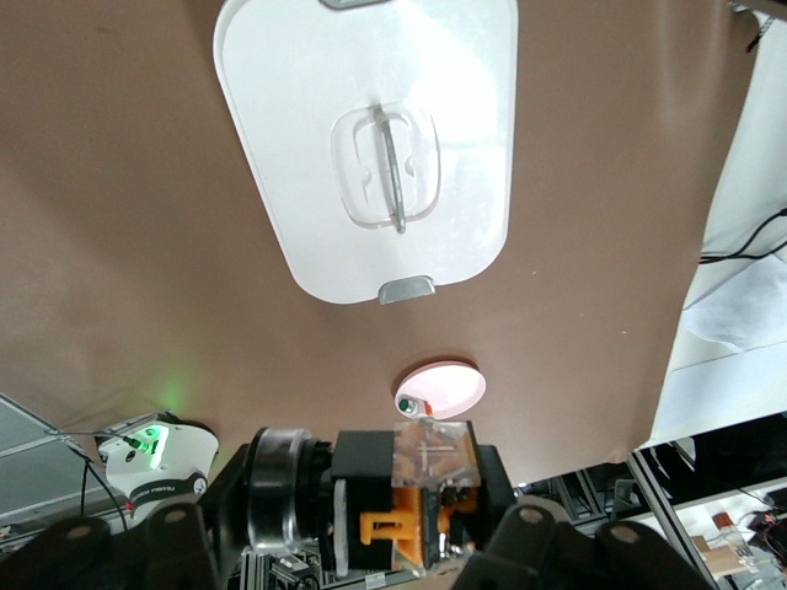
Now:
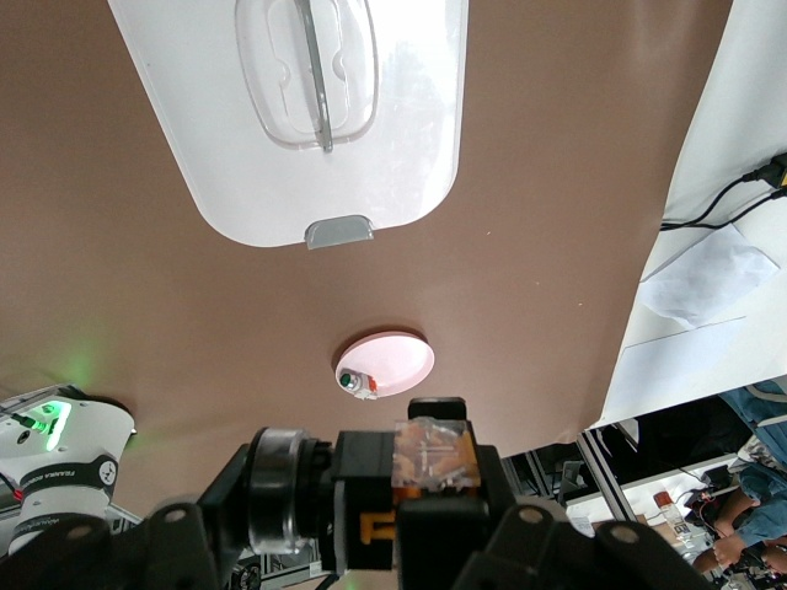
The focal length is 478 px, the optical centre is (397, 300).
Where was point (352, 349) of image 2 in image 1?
[410, 378]
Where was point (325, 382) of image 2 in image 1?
[385, 407]
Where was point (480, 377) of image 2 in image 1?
[528, 401]
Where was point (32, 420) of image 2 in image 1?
[138, 442]
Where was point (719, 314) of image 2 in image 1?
[769, 336]
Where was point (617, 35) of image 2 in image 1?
[647, 101]
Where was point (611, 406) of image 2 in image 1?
[661, 426]
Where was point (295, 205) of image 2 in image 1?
[371, 271]
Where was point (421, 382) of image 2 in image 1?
[473, 406]
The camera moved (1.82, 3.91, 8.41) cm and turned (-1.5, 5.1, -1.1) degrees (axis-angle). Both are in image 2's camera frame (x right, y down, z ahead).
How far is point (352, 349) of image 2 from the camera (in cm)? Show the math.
Match in image 1: (410, 378)
Lens distortion: small
With the camera's turn undone = (410, 378) rotated by (1.5, -5.1, 1.1) degrees = (366, 365)
Disparity in y = 365 - 349 = 16 px
Pixels from centre = 365 - 300 = 65 px
Depth = (focal length × move down - pixels from centre × move ahead) / disparity = (478 × 3.91 - 65 × 8.41) / 16 = (1868.98 - 546.65) / 16 = 1322.33 / 16 = 82.6 cm
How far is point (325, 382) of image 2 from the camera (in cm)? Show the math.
Match in image 1: (385, 407)
Lens distortion: small
With the camera's turn undone = (385, 407) rotated by (1.5, -5.1, 1.1) degrees = (340, 394)
Disparity in x = 340 - 325 = 15 px
Pixels from centre = 340 - 397 = -57 px
Depth = (focal length × move right - pixels from centre × move ahead) / disparity = (478 × 1.82 - (-57) × 8.41) / 15 = (869.96 - (-479.37)) / 15 = 1349.33 / 15 = 90.0 cm
